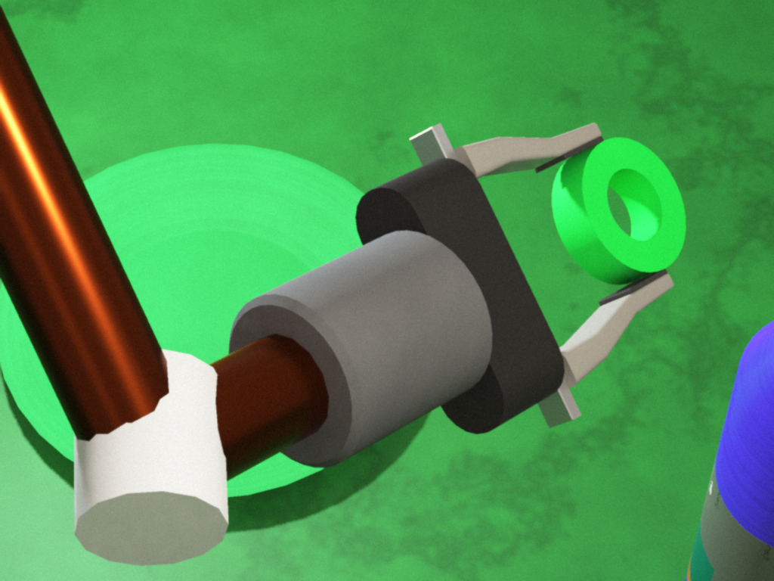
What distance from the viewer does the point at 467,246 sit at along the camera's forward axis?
906 mm

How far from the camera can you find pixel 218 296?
1.355 meters

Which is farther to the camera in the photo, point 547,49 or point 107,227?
point 547,49

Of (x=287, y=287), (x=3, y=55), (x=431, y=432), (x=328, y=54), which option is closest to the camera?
(x=3, y=55)

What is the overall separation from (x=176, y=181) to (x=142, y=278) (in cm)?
6.6

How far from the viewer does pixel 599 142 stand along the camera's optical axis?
0.983 metres

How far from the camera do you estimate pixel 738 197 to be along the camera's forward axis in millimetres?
1405

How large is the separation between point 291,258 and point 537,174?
0.531 ft

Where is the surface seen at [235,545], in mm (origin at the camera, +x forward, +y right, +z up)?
(1267, -82, -138)

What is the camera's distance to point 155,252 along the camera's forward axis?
137.2cm

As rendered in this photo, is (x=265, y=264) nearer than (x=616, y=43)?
Yes

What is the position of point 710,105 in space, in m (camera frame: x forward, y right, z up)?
(1.446, 0.200, 0.115)

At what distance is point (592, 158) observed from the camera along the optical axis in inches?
38.48

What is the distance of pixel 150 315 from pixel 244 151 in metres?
0.120

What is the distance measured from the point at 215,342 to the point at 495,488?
18.3 cm

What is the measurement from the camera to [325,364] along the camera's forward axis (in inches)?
32.99

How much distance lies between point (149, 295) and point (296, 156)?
12.3cm

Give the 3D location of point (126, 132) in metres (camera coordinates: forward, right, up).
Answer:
(1.429, -0.159, 0.097)

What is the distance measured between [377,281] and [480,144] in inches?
4.05

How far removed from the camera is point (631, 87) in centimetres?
145.3

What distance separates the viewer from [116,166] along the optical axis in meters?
1.386

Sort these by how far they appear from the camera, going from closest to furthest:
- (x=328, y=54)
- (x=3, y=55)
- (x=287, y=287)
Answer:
1. (x=3, y=55)
2. (x=287, y=287)
3. (x=328, y=54)

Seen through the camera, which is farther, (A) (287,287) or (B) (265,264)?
(B) (265,264)
